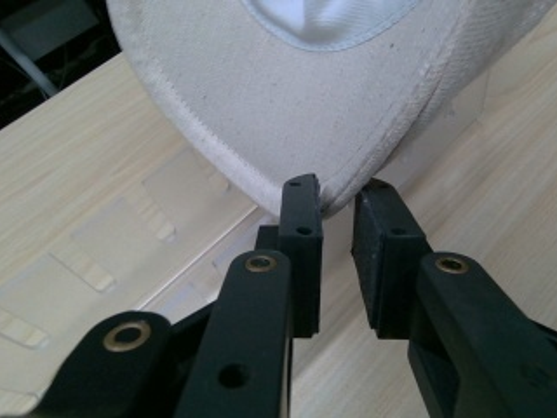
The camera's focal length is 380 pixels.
**If I'm looking through this camera, how far away is the cream cap at x=308, y=105? Answer in a sentence.**
The cream cap at x=308, y=105 is at a depth of 16.0 cm.

**How far off is point x=181, y=42 from whoever took this picture? Tell me briefly.**
The camera's distance to point x=181, y=42 comes out to 17.0 cm.

**Measure how far point x=32, y=61 and the cream cap at x=308, y=105 are from each other. Answer in a sentence.**
Between point x=32, y=61 and the cream cap at x=308, y=105, the distance is 163.4 cm.

